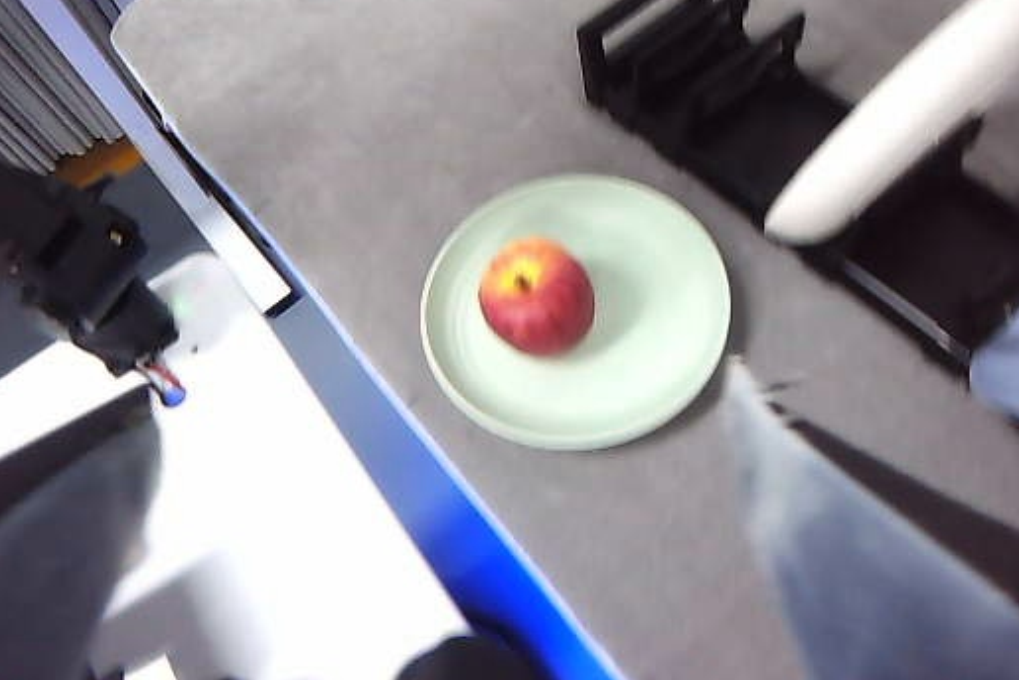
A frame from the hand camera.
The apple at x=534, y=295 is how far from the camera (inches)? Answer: 21.3 in or so.
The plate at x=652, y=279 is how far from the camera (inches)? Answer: 23.5 in or so.
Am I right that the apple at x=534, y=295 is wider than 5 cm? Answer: yes
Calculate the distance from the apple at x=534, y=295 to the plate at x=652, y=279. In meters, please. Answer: My estimate is 0.102 m.
